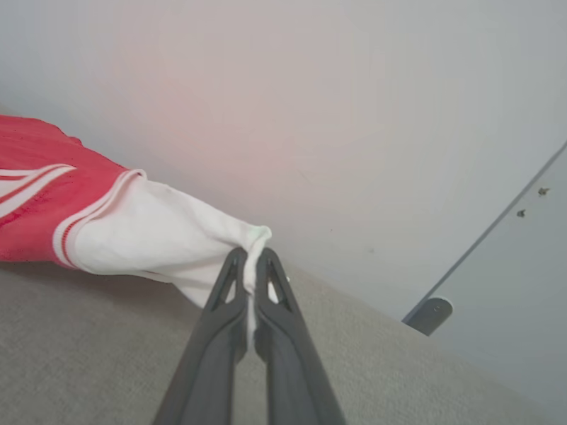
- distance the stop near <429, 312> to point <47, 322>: 492 millimetres
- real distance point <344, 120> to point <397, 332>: 244 millimetres
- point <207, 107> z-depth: 474 millimetres
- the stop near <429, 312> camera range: 540 millimetres
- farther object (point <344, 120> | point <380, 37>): Point <344, 120>
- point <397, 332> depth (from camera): 360 millimetres
